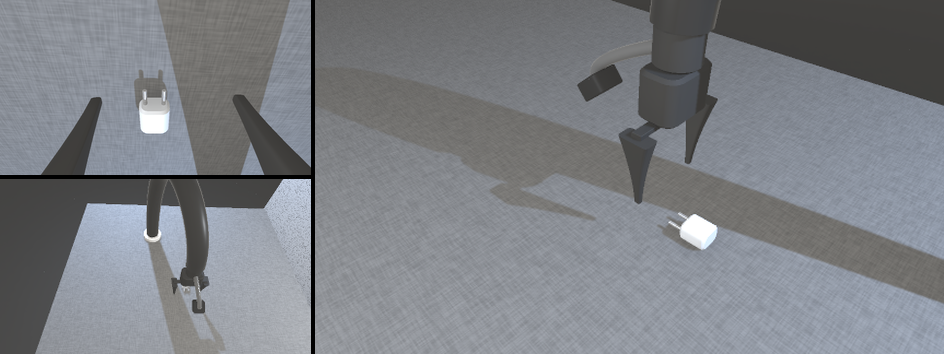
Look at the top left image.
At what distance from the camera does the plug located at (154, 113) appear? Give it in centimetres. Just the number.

17.5

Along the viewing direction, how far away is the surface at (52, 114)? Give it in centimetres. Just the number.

21.2

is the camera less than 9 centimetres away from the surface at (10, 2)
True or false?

false

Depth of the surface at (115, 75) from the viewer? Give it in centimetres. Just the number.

17.6

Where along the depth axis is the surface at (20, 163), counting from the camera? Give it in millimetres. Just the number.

283

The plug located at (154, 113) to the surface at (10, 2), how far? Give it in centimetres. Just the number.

14.8

